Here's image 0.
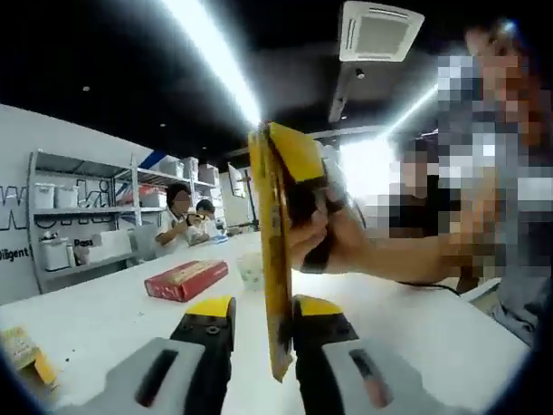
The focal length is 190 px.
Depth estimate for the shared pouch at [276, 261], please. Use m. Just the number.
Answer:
0.09
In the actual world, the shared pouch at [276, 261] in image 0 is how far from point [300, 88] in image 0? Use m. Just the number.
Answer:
3.24
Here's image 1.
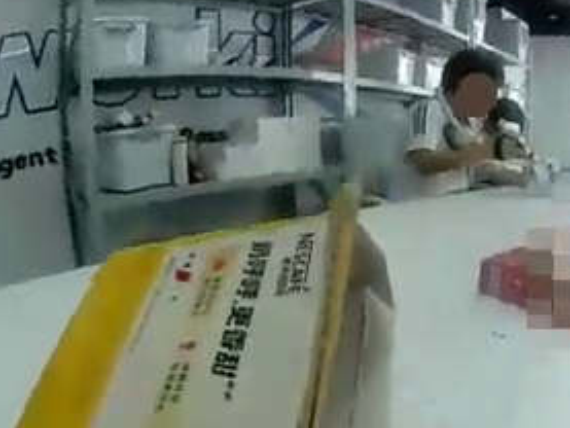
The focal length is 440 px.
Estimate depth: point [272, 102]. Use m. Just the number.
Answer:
2.81
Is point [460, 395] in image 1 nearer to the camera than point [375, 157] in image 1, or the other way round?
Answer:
point [460, 395] in image 1
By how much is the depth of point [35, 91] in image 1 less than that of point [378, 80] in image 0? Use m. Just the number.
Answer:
0.42
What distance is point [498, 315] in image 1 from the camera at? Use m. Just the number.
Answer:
0.50
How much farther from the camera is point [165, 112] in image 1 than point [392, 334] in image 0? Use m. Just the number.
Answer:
2.16
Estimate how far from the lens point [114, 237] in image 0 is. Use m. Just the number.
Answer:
1.58
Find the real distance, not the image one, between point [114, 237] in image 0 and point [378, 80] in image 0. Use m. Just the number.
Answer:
4.39
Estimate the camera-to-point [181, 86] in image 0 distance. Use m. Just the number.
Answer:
1.91
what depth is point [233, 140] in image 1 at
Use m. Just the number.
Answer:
2.36
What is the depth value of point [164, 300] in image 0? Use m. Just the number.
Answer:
0.39
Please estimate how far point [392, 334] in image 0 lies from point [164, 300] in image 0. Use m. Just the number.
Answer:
0.49
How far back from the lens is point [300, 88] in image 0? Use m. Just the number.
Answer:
2.65
